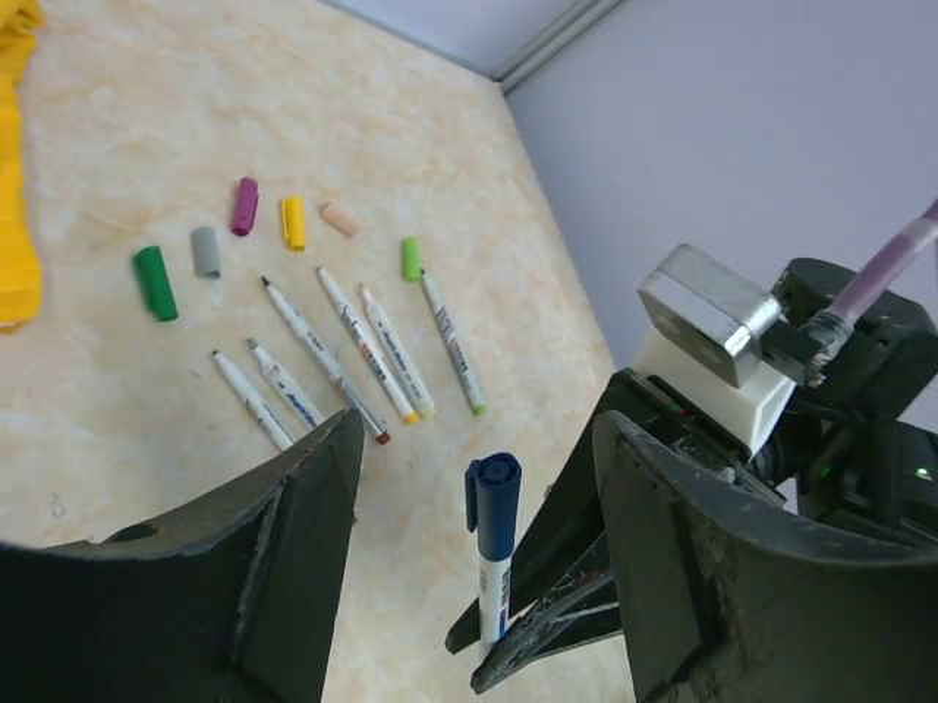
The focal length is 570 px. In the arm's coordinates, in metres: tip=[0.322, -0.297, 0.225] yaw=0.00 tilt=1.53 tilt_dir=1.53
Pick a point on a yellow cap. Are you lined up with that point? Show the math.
Yellow cap: pixel (290, 208)
Spot straight below the gripper: (168, 578)
Error right in the image ≈ -0.004 m
Error up in the image ≈ 0.245 m
Image right, in the arm's axes = (cos(yaw), sin(yaw)) = (cos(0.00), sin(0.00)) = (1.000, 0.000)
Image up, in the arm's axes = (-sin(yaw), cos(yaw)) = (0.000, 1.000)
Move = error right × image right + error up × image up = -0.004 × (1.000, 0.000) + 0.245 × (0.000, 1.000) = (-0.004, 0.245) m
Target = tip + move = (0.322, -0.297) + (-0.004, 0.245) = (0.318, -0.052) m
Distance to move = √((-0.004)² + 0.245²) = 0.245 m
Lined up (within 0.02 m)? 0.245 ≥ 0.02, so no
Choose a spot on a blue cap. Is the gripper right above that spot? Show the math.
Blue cap: pixel (493, 479)
Spot straight below the gripper: (168, 578)
Error right in the image ≈ 0.006 m
Error up in the image ≈ -0.012 m (as if seen from straight overhead; perspective puts the point's pixel above the landing spot)
Image right, in the arm's axes = (cos(yaw), sin(yaw)) = (cos(0.00), sin(0.00)) = (1.000, 0.000)
Image up, in the arm's axes = (-sin(yaw), cos(yaw)) = (0.000, 1.000)
Move = error right × image right + error up × image up = 0.006 × (1.000, 0.000) + (-0.012) × (0.000, 1.000) = (0.006, -0.012) m
Target = tip + move = (0.322, -0.297) + (0.006, -0.012) = (0.328, -0.309) m
Distance to move = √(0.006² + (-0.012)²) = 0.013 m
Lined up (within 0.02 m)? 0.013 < 0.02, so yes
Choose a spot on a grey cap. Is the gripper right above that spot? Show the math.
Grey cap: pixel (202, 237)
Spot straight below the gripper: (168, 578)
Error right in the image ≈ -0.048 m (as if seen from straight overhead; perspective puts the point's pixel right of the landing spot)
Error up in the image ≈ 0.183 m
Image right, in the arm's axes = (cos(yaw), sin(yaw)) = (cos(0.00), sin(0.00)) = (1.000, 0.000)
Image up, in the arm's axes = (-sin(yaw), cos(yaw)) = (0.000, 1.000)
Move = error right × image right + error up × image up = -0.048 × (1.000, 0.000) + 0.183 × (0.000, 1.000) = (-0.048, 0.183) m
Target = tip + move = (0.322, -0.297) + (-0.048, 0.183) = (0.274, -0.114) m
Distance to move = √((-0.048)² + 0.183²) = 0.189 m
Lined up (within 0.02 m)? 0.189 ≥ 0.02, so no
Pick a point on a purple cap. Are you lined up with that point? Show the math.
Purple cap: pixel (245, 205)
Spot straight below the gripper: (168, 578)
Error right in the image ≈ -0.033 m (as if seen from straight overhead; perspective puts the point's pixel right of the landing spot)
Error up in the image ≈ 0.223 m
Image right, in the arm's axes = (cos(yaw), sin(yaw)) = (cos(0.00), sin(0.00)) = (1.000, 0.000)
Image up, in the arm's axes = (-sin(yaw), cos(yaw)) = (0.000, 1.000)
Move = error right × image right + error up × image up = -0.033 × (1.000, 0.000) + 0.223 × (0.000, 1.000) = (-0.033, 0.223) m
Target = tip + move = (0.322, -0.297) + (-0.033, 0.223) = (0.289, -0.074) m
Distance to move = √((-0.033)² + 0.223²) = 0.225 m
Lined up (within 0.02 m)? 0.225 ≥ 0.02, so no
